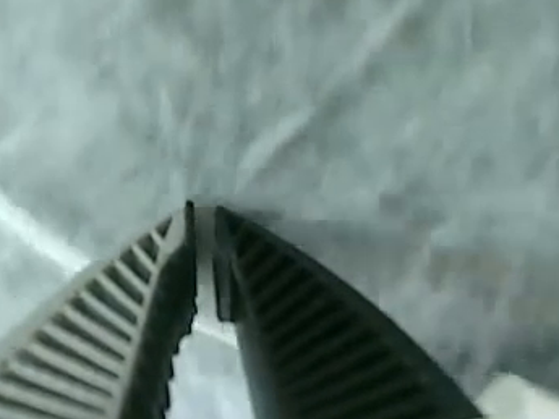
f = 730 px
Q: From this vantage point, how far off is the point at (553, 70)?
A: roughly 113 millimeters
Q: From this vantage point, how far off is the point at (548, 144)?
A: roughly 116 millimeters
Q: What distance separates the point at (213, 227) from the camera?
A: roughly 127 millimeters
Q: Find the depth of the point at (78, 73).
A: roughly 121 millimeters
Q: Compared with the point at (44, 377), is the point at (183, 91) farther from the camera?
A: yes
